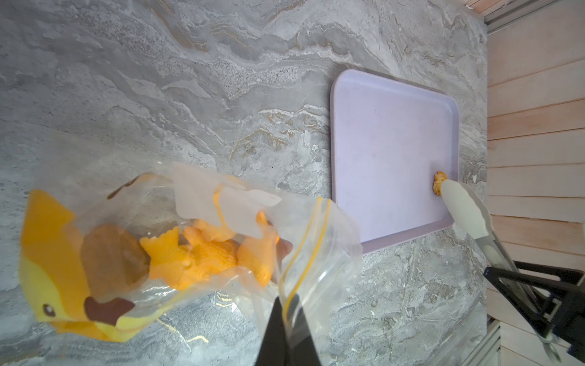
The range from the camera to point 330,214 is 25.2 cm.
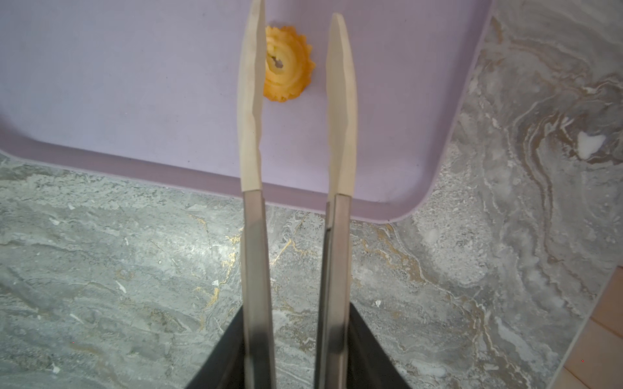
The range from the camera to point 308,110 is 14.7 cm.
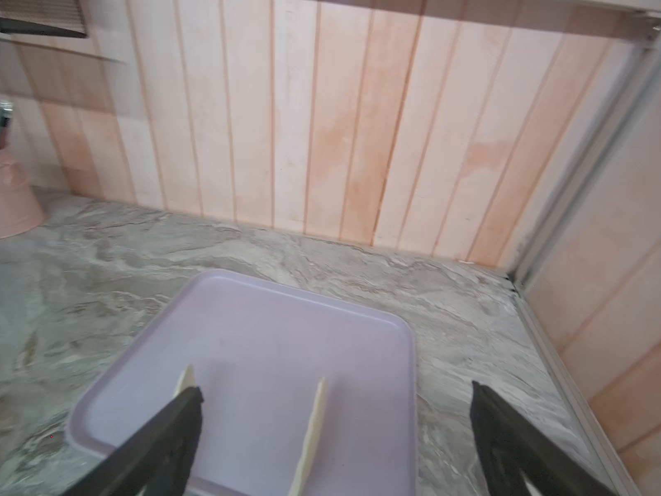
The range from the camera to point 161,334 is 33.8 cm.
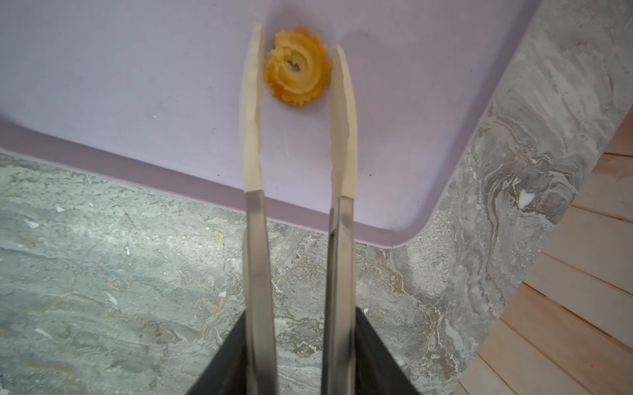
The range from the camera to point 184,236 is 16.2 cm.
